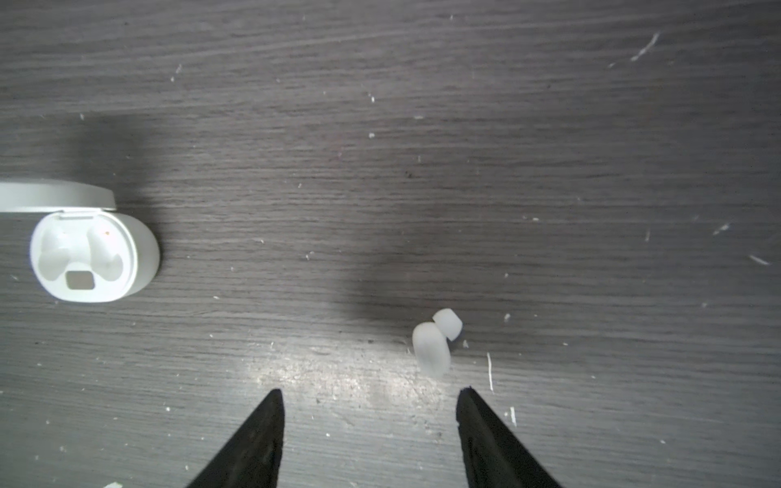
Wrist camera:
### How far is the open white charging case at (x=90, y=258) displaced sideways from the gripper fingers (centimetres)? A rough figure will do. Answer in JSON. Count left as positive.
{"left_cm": 13}

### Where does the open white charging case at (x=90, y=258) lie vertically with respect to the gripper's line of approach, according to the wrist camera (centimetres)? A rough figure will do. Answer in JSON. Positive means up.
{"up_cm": 3}

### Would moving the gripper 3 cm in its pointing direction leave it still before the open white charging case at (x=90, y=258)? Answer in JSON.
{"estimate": true}

